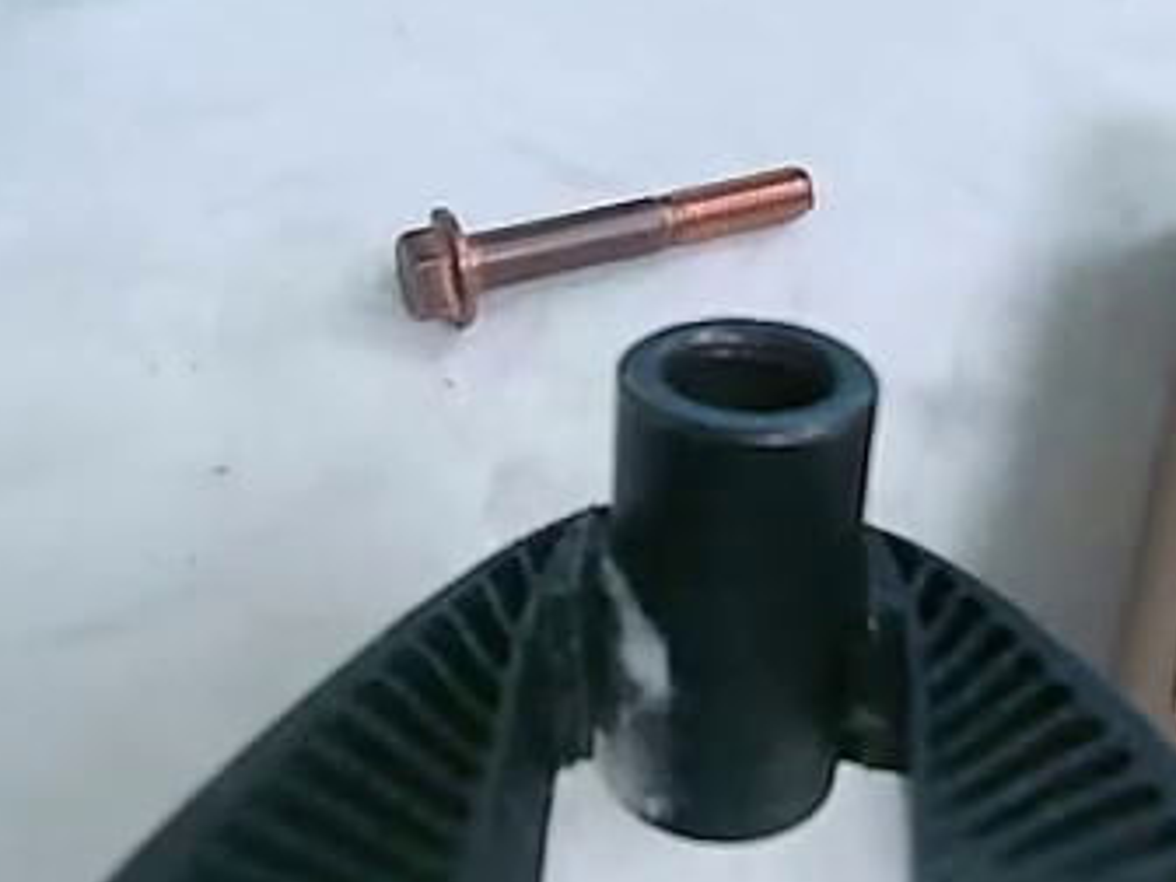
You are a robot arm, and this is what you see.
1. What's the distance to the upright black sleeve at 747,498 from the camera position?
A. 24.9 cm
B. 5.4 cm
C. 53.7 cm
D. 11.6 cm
D.
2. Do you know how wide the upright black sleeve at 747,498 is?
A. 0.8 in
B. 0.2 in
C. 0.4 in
A.
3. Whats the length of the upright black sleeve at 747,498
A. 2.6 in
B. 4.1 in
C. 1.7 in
C.
